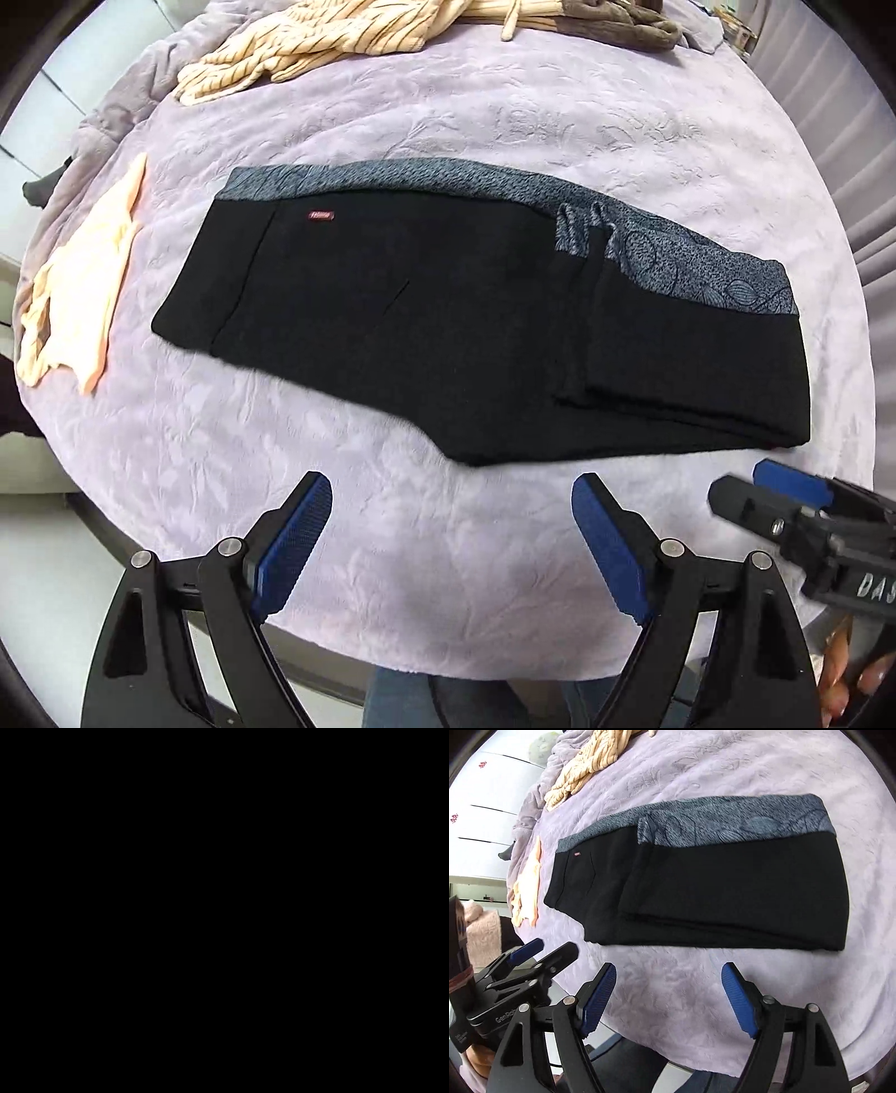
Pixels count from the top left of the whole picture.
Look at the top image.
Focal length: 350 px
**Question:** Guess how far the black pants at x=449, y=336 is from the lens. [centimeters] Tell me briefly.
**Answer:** 19.7cm, roughly.

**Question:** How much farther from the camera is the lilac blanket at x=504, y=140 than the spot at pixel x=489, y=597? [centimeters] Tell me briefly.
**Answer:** It's 7.4cm farther away.

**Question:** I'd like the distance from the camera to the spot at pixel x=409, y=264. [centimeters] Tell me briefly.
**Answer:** It's 21.3cm away.

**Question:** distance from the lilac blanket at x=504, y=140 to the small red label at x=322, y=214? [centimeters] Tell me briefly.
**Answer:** Estimated: 16.2cm.

